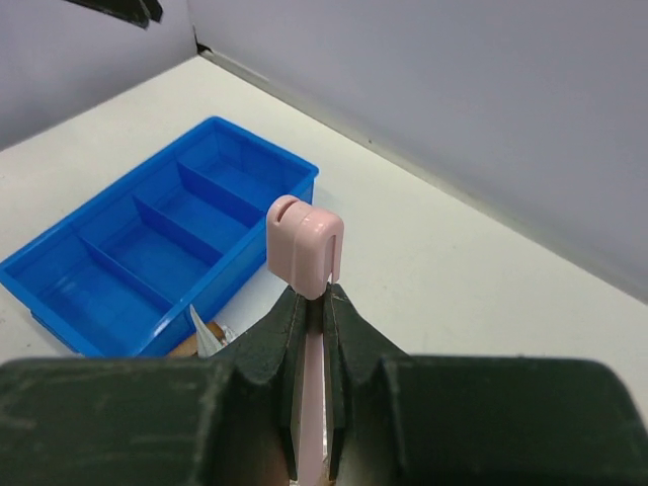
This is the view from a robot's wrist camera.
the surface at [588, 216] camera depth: 57.1 cm
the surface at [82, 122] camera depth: 70.0 cm
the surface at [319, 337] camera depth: 12.7 cm
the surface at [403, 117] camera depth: 67.4 cm
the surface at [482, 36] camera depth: 51.1 cm
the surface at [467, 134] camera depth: 61.7 cm
